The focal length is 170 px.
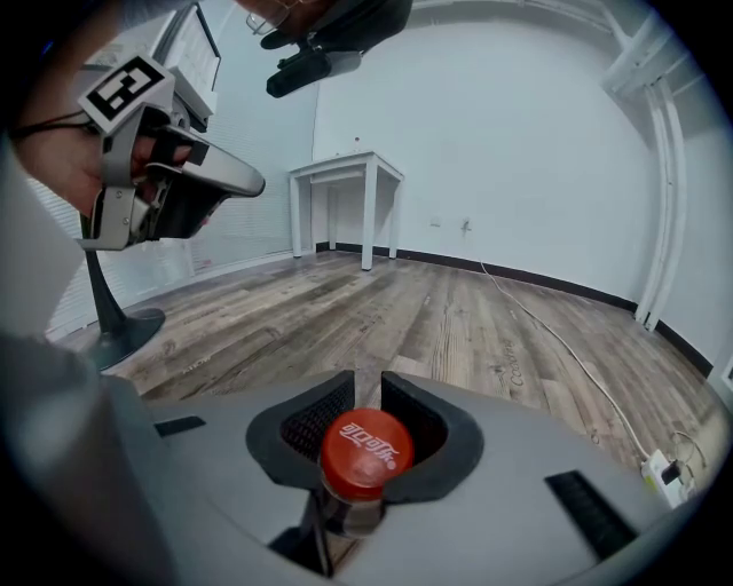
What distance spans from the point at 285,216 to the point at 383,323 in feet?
4.357

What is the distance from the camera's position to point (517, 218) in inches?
40.66

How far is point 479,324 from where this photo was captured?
56.7 cm

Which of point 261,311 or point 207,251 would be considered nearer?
point 261,311

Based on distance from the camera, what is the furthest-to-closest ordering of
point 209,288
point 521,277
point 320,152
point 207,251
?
point 320,152, point 521,277, point 207,251, point 209,288

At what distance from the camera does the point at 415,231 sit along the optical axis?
1.464 meters

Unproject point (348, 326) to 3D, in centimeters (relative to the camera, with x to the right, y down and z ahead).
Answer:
(-6.0, 12.8, 53.1)

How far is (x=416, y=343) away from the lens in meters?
0.465

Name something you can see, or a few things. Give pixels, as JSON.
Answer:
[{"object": "red cap", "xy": [363, 450]}]

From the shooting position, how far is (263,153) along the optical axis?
1010mm

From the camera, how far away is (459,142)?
1045mm

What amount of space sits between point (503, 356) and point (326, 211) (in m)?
1.875

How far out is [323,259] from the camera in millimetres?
1454

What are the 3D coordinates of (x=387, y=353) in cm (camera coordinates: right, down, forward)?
(5.0, 17.2, 42.5)

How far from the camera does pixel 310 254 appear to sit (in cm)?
160.8

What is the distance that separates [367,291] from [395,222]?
3.041 feet

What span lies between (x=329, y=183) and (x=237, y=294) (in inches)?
42.49

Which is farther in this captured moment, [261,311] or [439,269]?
[439,269]
